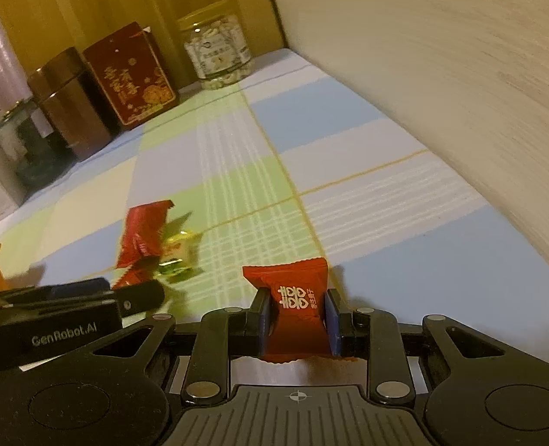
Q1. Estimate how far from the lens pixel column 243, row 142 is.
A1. About 0.343 m.

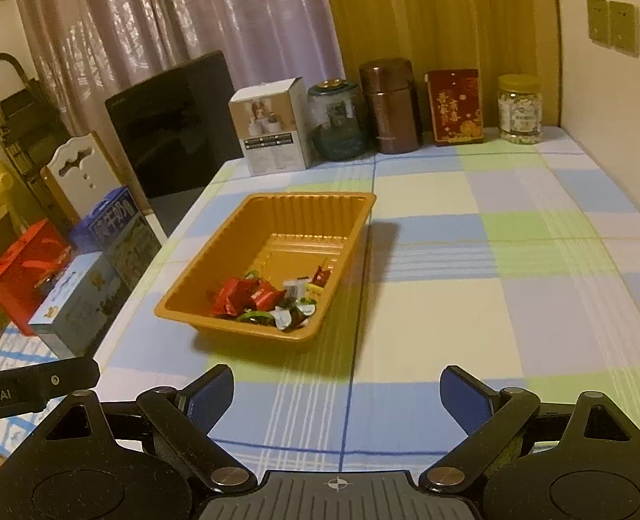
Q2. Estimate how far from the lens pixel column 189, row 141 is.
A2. About 0.977 m.

